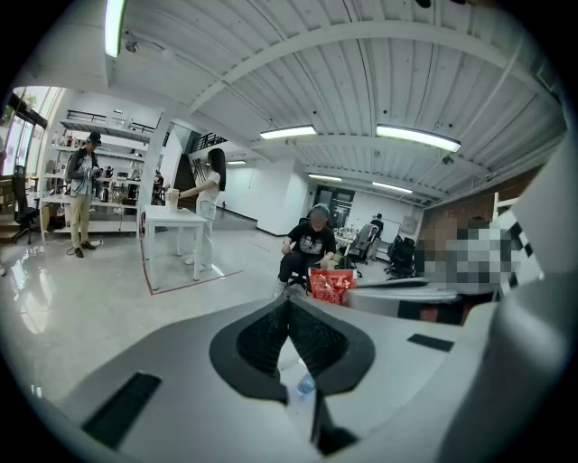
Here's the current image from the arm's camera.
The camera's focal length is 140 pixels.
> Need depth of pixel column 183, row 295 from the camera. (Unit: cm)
Estimated at 110.1 cm.
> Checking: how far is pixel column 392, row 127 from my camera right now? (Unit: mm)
Roughly 1220 mm.
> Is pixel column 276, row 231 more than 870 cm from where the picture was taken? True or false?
False.
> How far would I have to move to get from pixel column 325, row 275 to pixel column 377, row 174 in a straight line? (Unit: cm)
Roughly 468.7 cm.
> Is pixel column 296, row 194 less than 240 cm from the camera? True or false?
False.
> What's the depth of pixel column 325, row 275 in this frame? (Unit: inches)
Around 5.6 in.
